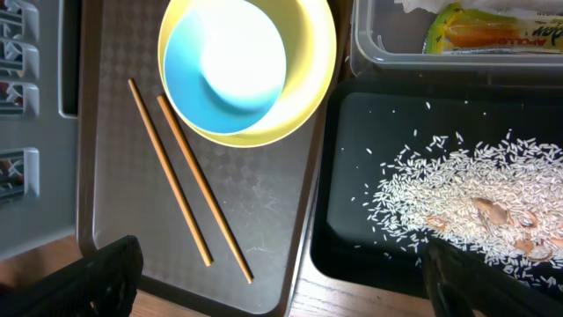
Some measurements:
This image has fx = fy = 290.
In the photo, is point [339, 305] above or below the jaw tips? below
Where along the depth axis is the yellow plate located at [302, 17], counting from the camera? 27.3 cm
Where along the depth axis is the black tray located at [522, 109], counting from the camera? 24.3 cm
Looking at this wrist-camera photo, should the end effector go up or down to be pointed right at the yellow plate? up
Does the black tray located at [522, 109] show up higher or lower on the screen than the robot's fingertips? higher
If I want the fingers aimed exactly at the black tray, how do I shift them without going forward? 20.9 cm right and 0.7 cm up
